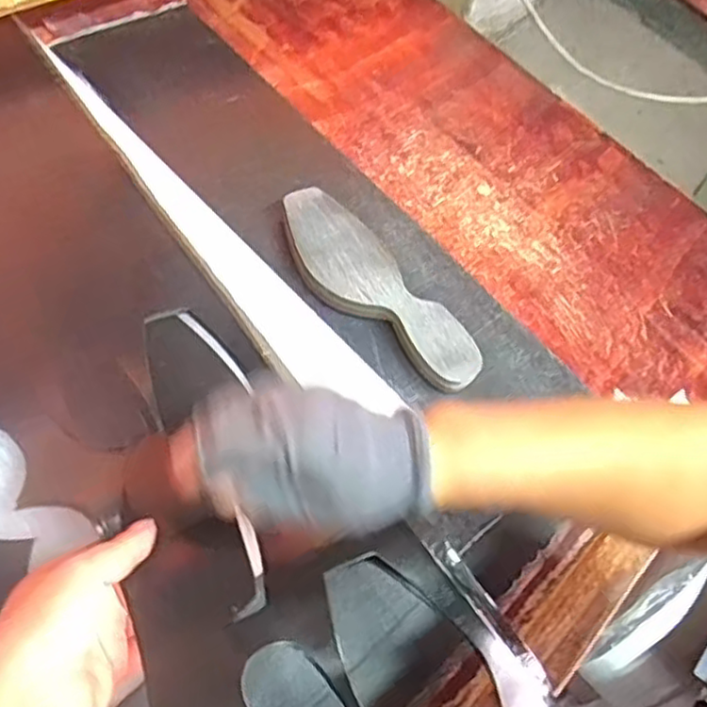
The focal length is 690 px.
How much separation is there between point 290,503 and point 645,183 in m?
0.578

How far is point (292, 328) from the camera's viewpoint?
0.494 meters

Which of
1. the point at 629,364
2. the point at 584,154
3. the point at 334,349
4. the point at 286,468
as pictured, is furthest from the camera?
the point at 584,154

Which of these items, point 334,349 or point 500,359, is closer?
point 334,349

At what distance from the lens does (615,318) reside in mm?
626

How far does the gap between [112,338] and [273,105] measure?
0.315 m

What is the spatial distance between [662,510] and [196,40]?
1.984ft

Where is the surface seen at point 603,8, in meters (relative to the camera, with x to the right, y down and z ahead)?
(0.866, -1.196, 2.403)

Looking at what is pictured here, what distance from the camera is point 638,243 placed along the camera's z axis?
0.684m

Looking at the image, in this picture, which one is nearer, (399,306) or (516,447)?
(516,447)

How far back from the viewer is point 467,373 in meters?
0.530

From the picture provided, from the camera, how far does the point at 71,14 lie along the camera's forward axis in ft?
2.170

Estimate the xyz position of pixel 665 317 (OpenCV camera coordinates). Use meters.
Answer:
(0.287, -0.033, 0.638)

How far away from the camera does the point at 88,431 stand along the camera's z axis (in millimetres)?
409

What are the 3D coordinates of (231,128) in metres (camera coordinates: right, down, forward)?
(-0.111, -0.204, 0.631)

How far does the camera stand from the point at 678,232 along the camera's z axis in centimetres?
69.4

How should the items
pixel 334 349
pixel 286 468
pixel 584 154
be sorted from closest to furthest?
pixel 286 468 → pixel 334 349 → pixel 584 154

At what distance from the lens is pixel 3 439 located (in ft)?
1.363

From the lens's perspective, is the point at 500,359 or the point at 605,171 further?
the point at 605,171

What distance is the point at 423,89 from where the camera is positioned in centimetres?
73.5

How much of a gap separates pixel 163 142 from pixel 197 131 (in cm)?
3.5

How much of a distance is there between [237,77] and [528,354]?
38.3cm

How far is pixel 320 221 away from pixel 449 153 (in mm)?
193
